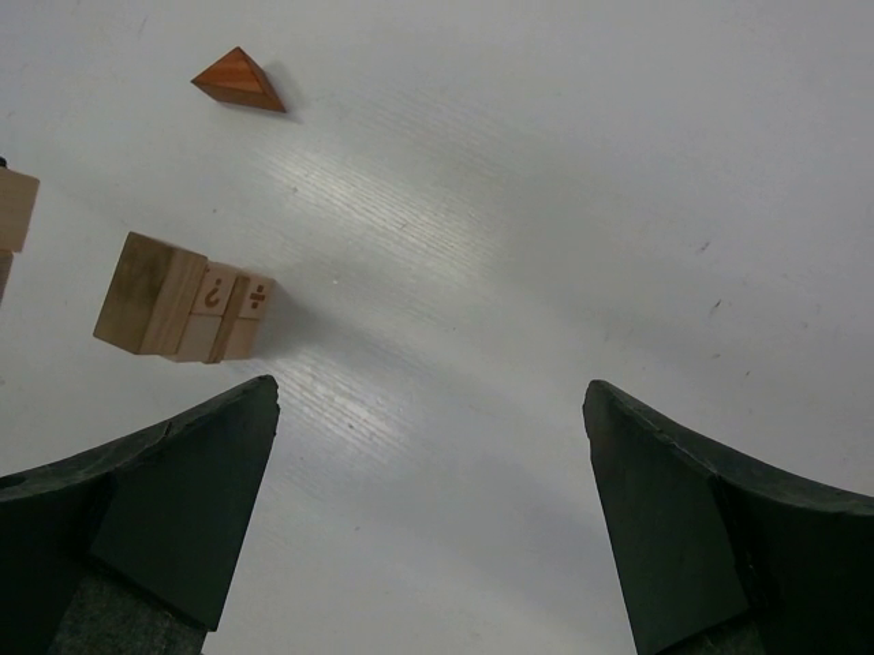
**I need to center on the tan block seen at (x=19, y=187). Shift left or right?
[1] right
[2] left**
[2] left

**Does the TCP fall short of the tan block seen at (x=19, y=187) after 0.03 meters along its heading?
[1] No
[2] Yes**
[2] Yes

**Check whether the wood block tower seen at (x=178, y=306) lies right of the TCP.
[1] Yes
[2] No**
[2] No

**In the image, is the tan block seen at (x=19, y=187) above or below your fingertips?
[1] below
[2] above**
[2] above

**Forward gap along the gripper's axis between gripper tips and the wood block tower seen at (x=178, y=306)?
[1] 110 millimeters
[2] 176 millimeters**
[1] 110 millimeters

